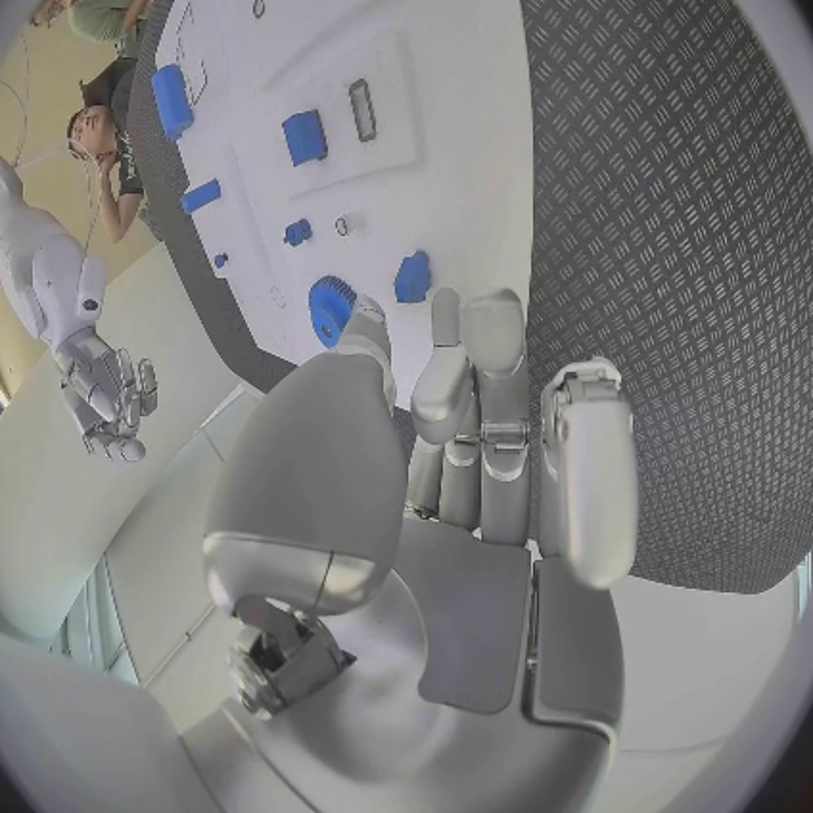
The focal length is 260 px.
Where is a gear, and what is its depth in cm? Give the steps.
Position in the image: (328, 307)
Edges: (315, 333), (341, 280)
Span in the image = sqrt((341 - 315)^2 + (333 - 280)^2) = 59 px
Real span ≈ 4.6 cm
Depth = focal length * real span / span in the image = 260 * 4.6 / 59 = 20.3 cm
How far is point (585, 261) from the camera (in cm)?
9.6
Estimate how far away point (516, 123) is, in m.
0.078
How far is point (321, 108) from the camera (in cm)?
11.0
